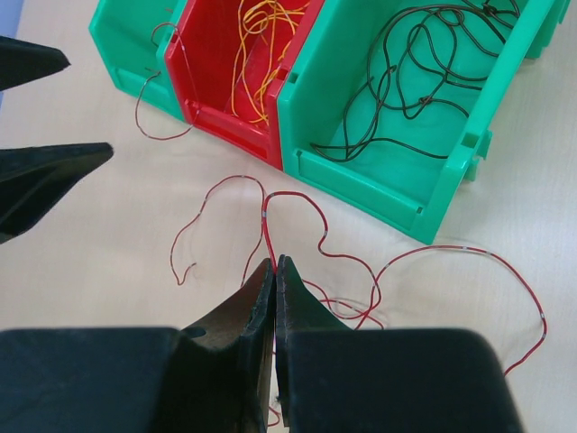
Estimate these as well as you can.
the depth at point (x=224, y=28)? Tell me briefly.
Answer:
The camera is separated from point (x=224, y=28) by 12.2 inches.
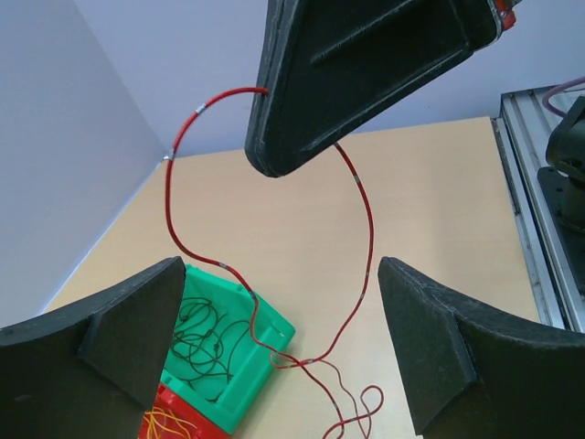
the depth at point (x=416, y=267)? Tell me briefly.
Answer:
The camera is separated from point (x=416, y=267) by 17.2 inches.
